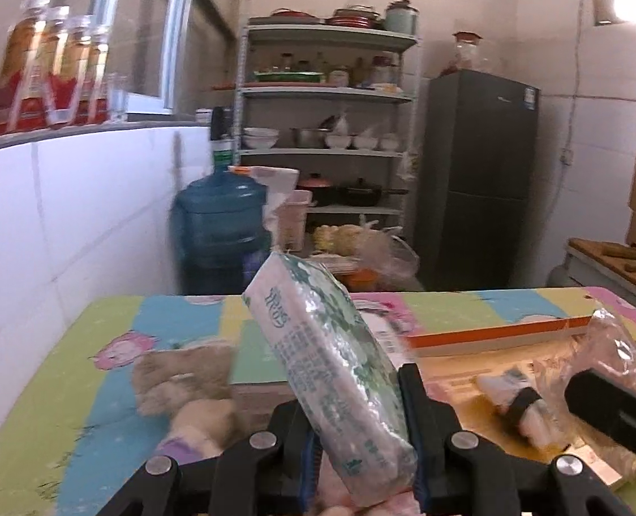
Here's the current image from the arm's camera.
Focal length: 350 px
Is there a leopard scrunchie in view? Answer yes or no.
No

Taking depth into account, what's the distance between the soft tissue pack at 327,373 and pixel 424,469 (millimeters)? Reply in plain English.
33 millimetres

Which is the far one, pixel 272,160 or the table at 86,409? Reply in plain English.
Pixel 272,160, by depth.

Can you estimate how far the wrapped packet at 515,399 is from pixel 135,173 (millimeters)? Reply in plain English.
Estimated: 766 millimetres.

